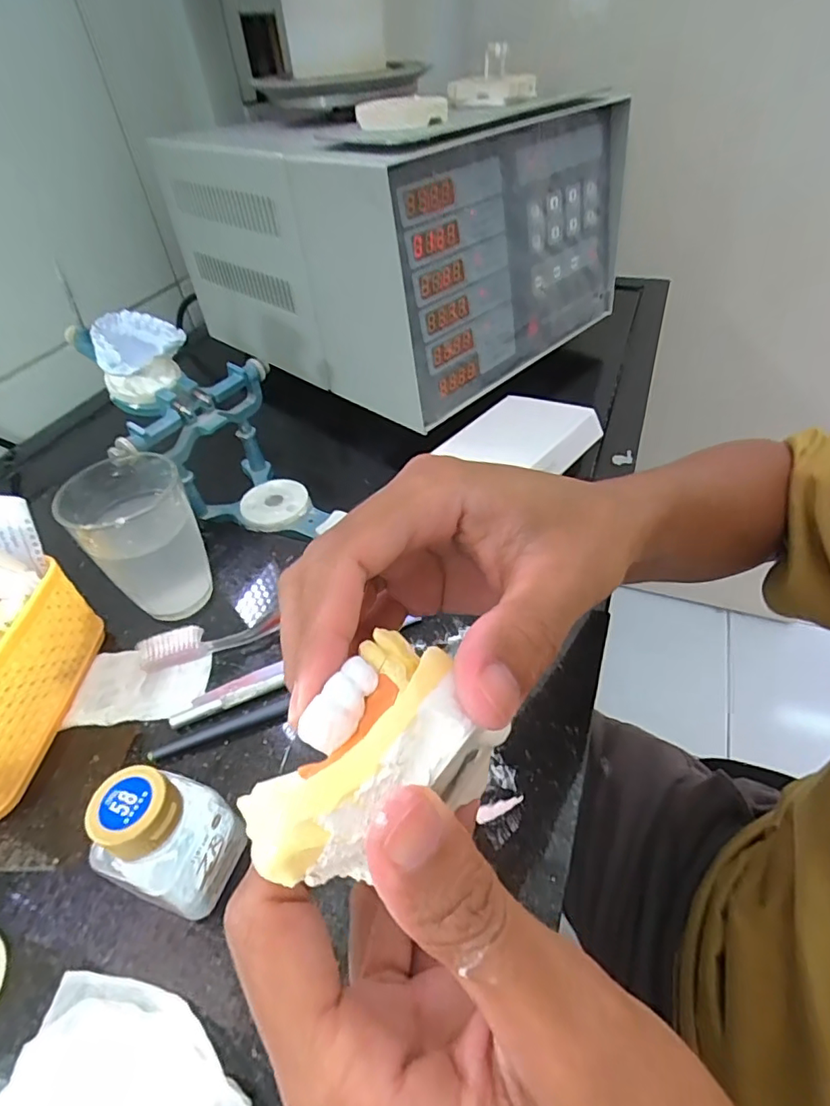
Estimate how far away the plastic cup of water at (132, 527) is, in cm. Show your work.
Edge pixels: (86, 468), (206, 604)
Actual span ≈ 11.6 cm
Span in the image = √((206 - 86)² + (604 - 468)²) = 181 px
Focal length ≈ 540 px
Depth = focal length × actual span / span in the image = 540 × 11.6 / 181 = 34.6 cm
